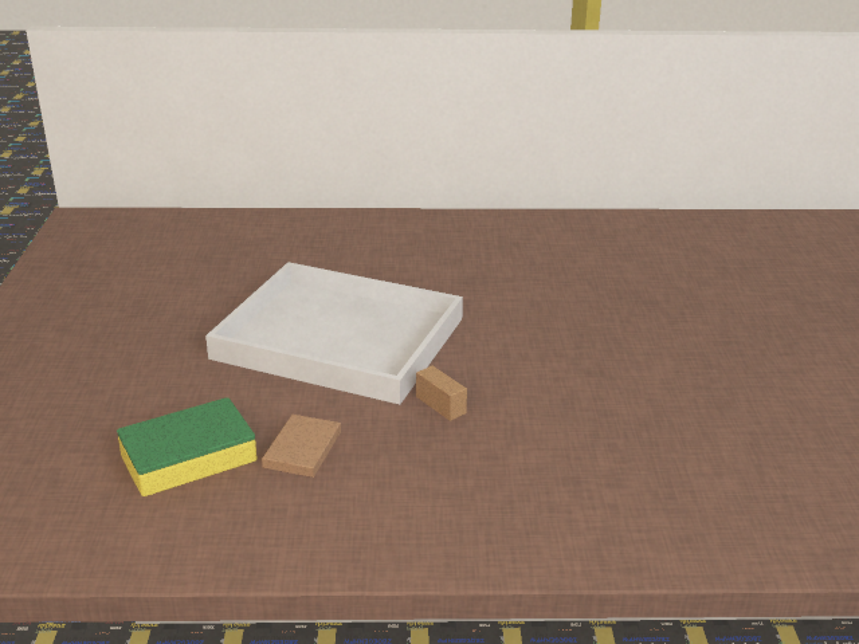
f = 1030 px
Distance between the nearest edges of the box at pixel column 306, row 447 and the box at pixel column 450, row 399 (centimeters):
9.1 cm
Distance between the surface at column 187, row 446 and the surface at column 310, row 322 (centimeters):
26.7 cm
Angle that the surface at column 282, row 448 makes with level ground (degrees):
0°
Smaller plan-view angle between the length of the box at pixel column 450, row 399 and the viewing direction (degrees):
40°
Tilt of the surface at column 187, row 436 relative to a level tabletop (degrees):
0°
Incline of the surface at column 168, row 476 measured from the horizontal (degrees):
89°
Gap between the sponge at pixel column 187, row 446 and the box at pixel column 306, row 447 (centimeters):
0.9 cm
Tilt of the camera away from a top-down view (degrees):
59°
